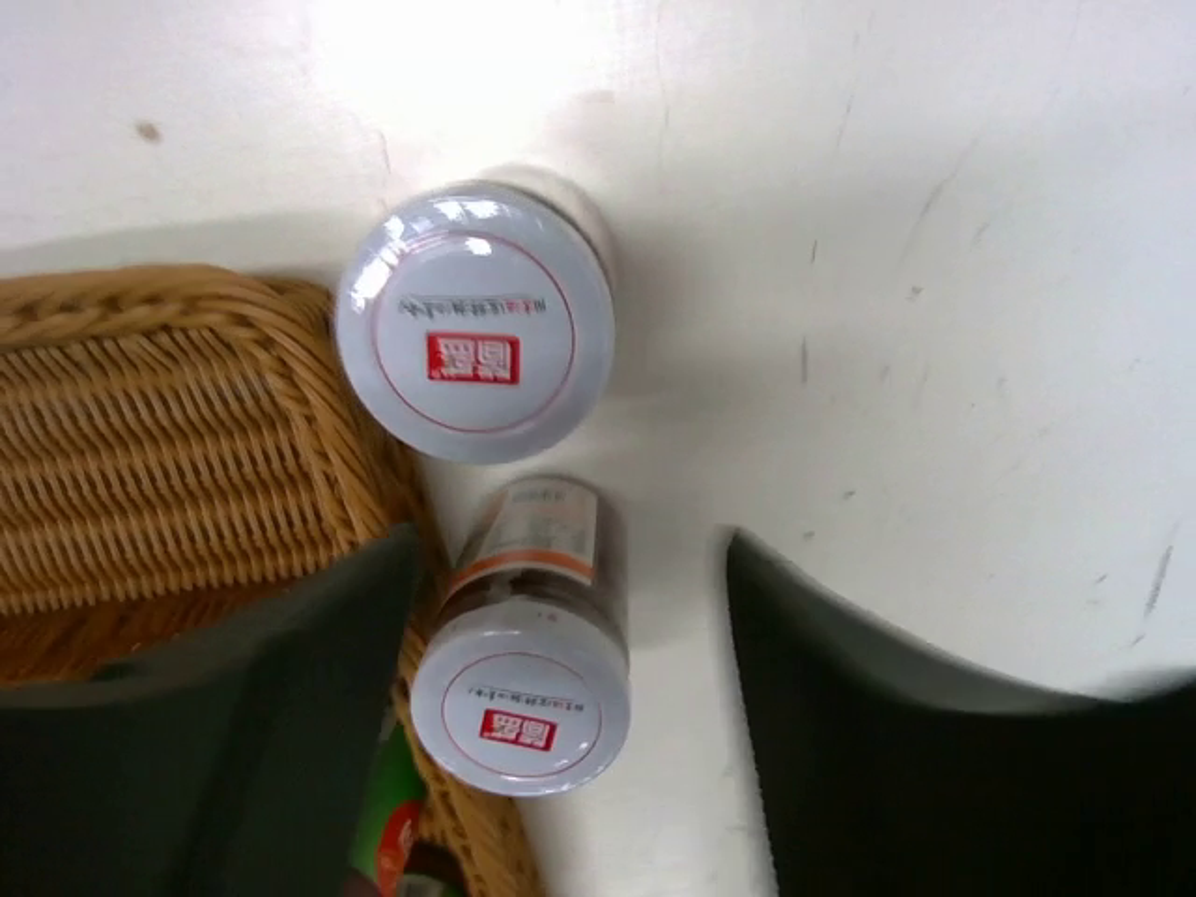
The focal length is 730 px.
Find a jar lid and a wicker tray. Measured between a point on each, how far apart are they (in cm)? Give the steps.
Jar lid: at (475, 318), depth ≈ 15.8 cm
Wicker tray: at (193, 458), depth ≈ 27.0 cm
Offset in the image plane ≈ 12.8 cm
Depth offset = 27.0 - 15.8 = 11.2 cm
Distance = √(offset in the image plane² + depth offset²) = √(12.8² + 11.2²) = 17.0 cm
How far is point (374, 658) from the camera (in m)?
0.12
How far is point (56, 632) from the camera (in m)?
0.27
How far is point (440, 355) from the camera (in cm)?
16.2
